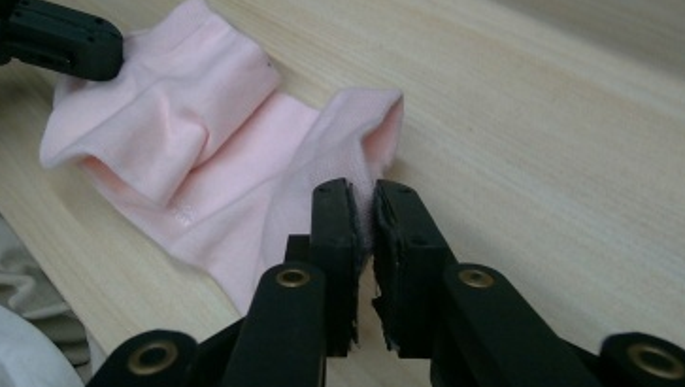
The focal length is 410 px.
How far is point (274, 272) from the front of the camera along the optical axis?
7.1 centimetres

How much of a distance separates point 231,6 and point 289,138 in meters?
0.089

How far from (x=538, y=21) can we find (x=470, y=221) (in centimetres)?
9.1

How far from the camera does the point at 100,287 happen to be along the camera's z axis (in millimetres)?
158

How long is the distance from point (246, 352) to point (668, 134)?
6.22 inches

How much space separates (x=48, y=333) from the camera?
206 millimetres

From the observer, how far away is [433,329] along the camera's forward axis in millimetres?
77

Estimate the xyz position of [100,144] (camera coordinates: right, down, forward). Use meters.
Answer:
(-0.089, -0.018, 0.147)

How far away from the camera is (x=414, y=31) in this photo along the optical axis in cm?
17.8

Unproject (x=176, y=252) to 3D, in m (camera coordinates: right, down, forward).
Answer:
(-0.064, 0.023, 0.156)

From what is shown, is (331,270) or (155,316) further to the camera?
(155,316)

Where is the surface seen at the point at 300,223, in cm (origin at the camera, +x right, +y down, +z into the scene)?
(-1.2, 0.8, 11.4)

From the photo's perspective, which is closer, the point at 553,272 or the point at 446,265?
the point at 446,265

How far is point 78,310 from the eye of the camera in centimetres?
15.6

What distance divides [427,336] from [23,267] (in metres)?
0.238

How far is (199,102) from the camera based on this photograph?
0.155m

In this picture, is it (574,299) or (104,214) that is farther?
(104,214)

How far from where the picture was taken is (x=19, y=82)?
21.1 centimetres

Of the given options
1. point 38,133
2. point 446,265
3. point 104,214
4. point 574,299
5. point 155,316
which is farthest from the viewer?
point 38,133

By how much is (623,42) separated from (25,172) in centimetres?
26.3

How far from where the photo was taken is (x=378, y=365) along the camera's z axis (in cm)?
13.1

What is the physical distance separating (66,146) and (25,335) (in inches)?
4.37

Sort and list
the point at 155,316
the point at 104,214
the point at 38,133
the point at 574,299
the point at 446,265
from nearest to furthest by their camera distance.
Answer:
the point at 446,265 → the point at 574,299 → the point at 155,316 → the point at 104,214 → the point at 38,133
